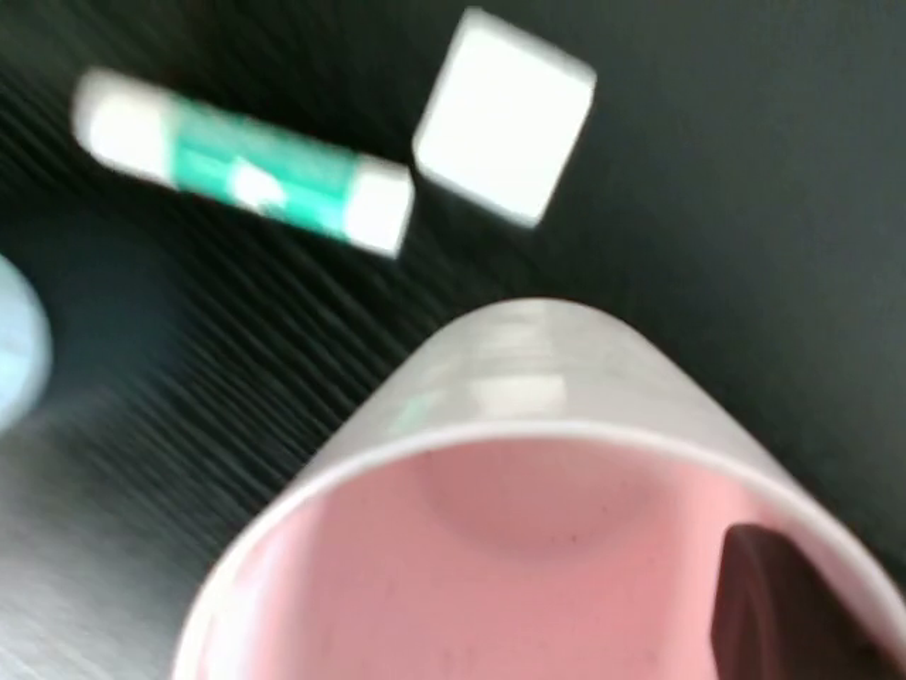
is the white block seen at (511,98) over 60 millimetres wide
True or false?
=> false
